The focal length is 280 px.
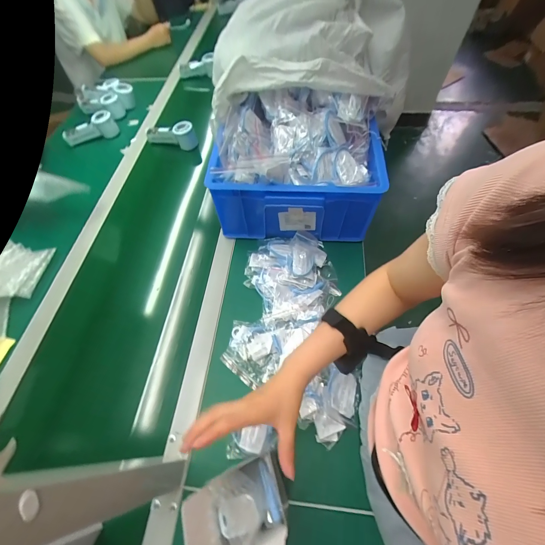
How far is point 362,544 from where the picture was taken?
1.436 ft

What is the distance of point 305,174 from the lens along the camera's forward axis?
0.594 m

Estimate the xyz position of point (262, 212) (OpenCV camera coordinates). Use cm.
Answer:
(-2.0, -12.4, 57.8)

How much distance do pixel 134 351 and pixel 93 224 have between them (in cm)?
46.8

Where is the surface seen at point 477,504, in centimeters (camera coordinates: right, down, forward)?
(12.2, 13.7, 16.7)

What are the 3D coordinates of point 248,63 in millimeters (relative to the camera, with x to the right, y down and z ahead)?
(-44, -382, 515)

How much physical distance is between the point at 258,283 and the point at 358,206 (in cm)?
26.1

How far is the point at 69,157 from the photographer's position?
2.856 ft

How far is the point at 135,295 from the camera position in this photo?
93.5 cm

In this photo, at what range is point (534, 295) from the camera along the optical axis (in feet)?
0.486

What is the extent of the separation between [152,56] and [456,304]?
1.554 meters

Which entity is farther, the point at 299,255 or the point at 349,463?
the point at 299,255

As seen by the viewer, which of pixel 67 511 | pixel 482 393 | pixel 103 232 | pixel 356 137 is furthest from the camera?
pixel 103 232

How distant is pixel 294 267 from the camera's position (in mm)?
578

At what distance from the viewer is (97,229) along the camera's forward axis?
0.678 m

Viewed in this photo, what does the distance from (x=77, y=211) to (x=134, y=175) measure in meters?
0.190

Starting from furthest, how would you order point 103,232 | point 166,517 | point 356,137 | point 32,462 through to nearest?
1. point 103,232
2. point 32,462
3. point 356,137
4. point 166,517

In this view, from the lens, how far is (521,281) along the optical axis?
0.153 meters

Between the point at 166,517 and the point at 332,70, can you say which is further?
the point at 332,70

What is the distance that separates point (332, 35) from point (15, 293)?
2.610ft

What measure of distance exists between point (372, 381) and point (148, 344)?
78.9 cm

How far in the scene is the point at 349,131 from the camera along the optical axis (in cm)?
55.7

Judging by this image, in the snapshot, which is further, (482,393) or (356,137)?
(356,137)
